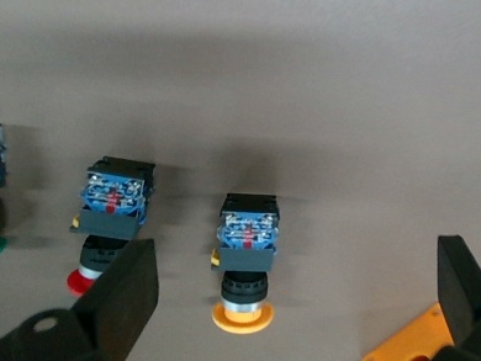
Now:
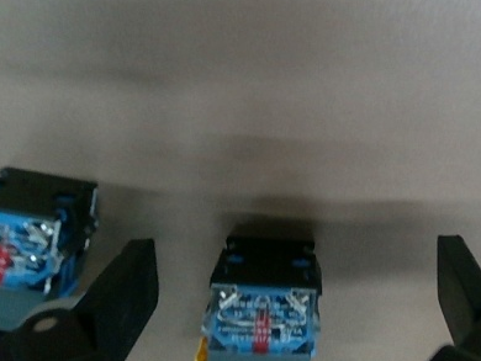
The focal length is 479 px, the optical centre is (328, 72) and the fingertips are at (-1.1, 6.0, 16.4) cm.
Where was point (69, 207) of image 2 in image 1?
[145, 175]
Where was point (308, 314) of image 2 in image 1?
[273, 227]
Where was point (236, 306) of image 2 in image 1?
[234, 223]
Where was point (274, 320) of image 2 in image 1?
[254, 230]
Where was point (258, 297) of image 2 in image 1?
[246, 218]
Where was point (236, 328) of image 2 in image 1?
[234, 234]
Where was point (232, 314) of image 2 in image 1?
[232, 227]
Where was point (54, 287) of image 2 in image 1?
[139, 216]
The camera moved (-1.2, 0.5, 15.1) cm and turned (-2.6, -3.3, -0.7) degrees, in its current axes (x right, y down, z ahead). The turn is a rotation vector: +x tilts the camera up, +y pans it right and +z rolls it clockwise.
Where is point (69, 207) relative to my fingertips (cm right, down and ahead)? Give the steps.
In image 1: (145, 175)
Lens distortion: small
With the camera's turn undone = (145, 175) rotated by (2.6, 3.3, 0.7) degrees = (176, 149)
Shift in x = 176 - 69 = 107 px
Pixels from centre = 176 - 328 = -152 px
Depth = (focal length · move right - pixels from centre · move ahead) / shift = (479 · (-1.2) - (-152) · 15.1) / 107 = (-574.8 - (-2295.2)) / 107 = 1720.4 / 107 = 16.1 cm
Right of the camera = (x - centre x) · depth / focal length = (69 - 328) · 16.1 / 479 = -8.7 cm
Down from the camera = (y - centre y) · depth / focal length = (207 - 72) · 16.1 / 479 = 4.5 cm
From the fingertips = (right, down, depth) - fingertips = (-8.7, 4.5, 16.1) - (-1.1, 6.0, 16.4) = (-7.6, -1.5, -0.3) cm
Would closing now pinch that exact spot? no
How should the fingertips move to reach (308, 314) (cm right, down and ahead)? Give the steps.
In image 1: (273, 227)
Lens distortion: small
With the camera's turn undone = (273, 227) rotated by (2.6, 3.3, 0.7) degrees = (300, 202)
Shift in y = 202 - 314 = -112 px
Pixels from centre = 202 - 72 = 130 px
Depth = (focal length · move down - pixels from centre · move ahead) / shift = (479 · 0.5 - 130 · 15.1) / (-112) = (239.5 - 1963) / (-112) = -1723.5 / (-112) = 15.4 cm
Right of the camera = (x - centre x) · depth / focal length = (308 - 328) · 15.4 / 479 = -0.6 cm
Down from the camera = (y - centre y) · depth / focal length = (314 - 72) · 15.4 / 479 = 7.8 cm
From the fingertips = (right, down, depth) - fingertips = (-0.6, 7.8, 15.4) - (-1.1, 6.0, 16.4) = (0.5, 1.8, -1.0) cm
Would closing now pinch that exact spot? maybe
